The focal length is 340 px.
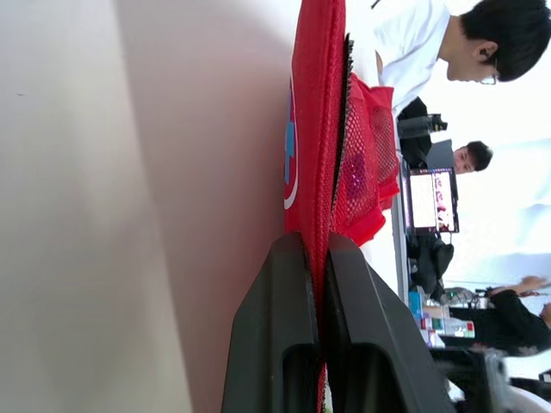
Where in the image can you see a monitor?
(432, 200)

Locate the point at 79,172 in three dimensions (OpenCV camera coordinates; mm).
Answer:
(-53, -9, 91)

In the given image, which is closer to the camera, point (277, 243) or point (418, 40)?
point (277, 243)

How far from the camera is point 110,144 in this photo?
10.0 cm

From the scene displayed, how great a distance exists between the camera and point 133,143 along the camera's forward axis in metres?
0.106

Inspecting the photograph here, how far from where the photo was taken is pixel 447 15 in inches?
35.71

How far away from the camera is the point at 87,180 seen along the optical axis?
92 mm

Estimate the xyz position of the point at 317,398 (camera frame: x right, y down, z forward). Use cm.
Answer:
(0.8, 3.6, 6.3)

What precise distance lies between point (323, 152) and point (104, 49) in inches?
3.08

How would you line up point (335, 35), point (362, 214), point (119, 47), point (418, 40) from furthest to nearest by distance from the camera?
point (418, 40)
point (362, 214)
point (119, 47)
point (335, 35)

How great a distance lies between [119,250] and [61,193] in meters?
0.022

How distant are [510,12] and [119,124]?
112.8cm

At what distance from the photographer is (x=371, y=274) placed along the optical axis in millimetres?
70

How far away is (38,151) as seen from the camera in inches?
3.26

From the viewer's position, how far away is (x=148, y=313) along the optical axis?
101 mm

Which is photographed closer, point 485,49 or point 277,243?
point 277,243

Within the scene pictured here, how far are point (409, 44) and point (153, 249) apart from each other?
39.41 inches

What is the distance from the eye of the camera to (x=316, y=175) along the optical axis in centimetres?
7.5
